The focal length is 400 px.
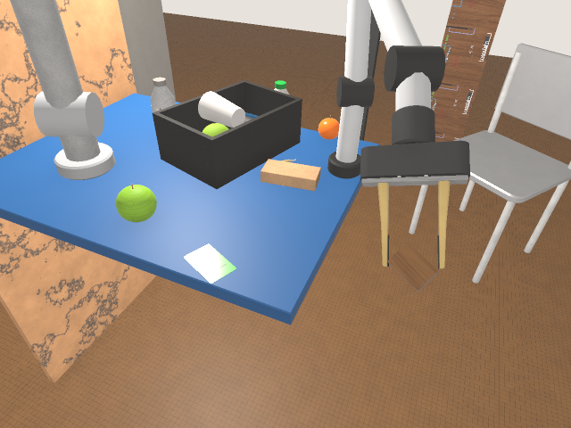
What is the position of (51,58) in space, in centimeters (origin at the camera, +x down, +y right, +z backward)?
(-29.6, -44.5, -75.7)

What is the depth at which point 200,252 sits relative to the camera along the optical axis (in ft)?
2.354

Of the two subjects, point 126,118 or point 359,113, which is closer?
point 359,113

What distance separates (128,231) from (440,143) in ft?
1.868

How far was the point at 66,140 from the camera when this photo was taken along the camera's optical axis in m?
0.862

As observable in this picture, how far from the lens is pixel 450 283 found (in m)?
1.727

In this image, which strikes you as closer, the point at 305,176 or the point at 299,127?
the point at 305,176

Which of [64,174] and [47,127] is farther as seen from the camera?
[64,174]

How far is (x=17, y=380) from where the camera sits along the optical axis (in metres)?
1.328

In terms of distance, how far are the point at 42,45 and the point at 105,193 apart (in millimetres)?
302

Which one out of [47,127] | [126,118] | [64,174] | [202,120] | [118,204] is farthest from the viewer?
[126,118]

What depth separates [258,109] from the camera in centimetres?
109.5

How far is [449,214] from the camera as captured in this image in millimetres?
2121

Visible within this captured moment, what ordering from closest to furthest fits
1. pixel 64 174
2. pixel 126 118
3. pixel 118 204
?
pixel 118 204 < pixel 64 174 < pixel 126 118

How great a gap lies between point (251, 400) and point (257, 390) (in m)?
0.041

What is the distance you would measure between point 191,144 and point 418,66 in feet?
1.647

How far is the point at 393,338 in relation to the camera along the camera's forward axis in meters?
1.496

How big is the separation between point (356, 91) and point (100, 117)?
56.4cm

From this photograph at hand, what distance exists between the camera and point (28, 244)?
1095mm

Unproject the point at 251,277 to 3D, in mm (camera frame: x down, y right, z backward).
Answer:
(108, -58, -674)

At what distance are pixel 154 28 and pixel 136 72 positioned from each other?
291 mm

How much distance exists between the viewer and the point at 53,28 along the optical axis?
0.736 metres

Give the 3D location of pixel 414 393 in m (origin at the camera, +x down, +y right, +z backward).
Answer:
(0.598, 0.429, -1.326)
